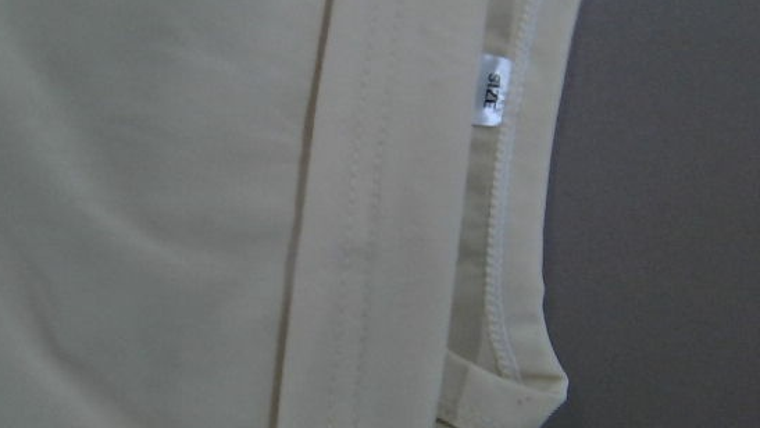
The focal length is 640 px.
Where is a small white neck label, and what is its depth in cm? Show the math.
Pixel: (492, 85)
Endpoints: (485, 126), (498, 56)
Span in the image = sqrt((498 - 485)**2 + (126 - 56)**2) = 71 px
True span ~ 2.0 cm
Distance from the camera = focal length * true span / span in the image = 640 * 2.0 / 71 = 18.0 cm
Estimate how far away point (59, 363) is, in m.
0.166
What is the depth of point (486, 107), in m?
0.182
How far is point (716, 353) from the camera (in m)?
0.188
